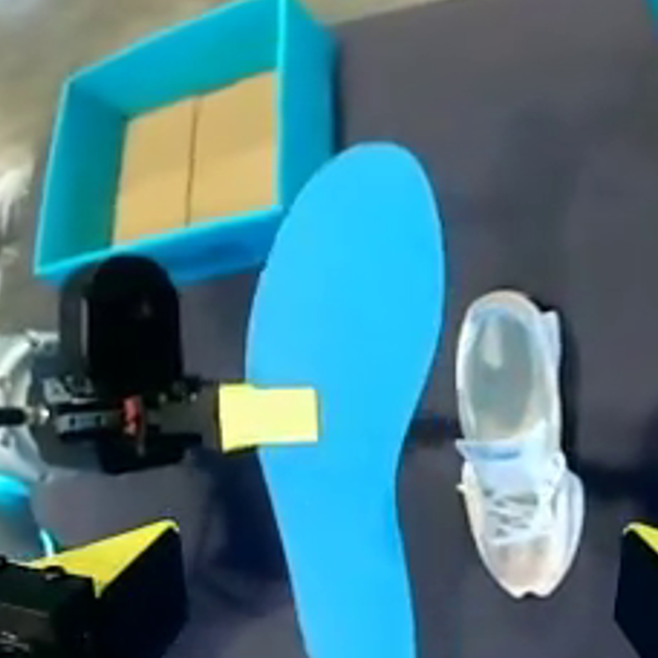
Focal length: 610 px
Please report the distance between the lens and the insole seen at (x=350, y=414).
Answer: 243 millimeters
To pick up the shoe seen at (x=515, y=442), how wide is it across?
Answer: 79 millimeters
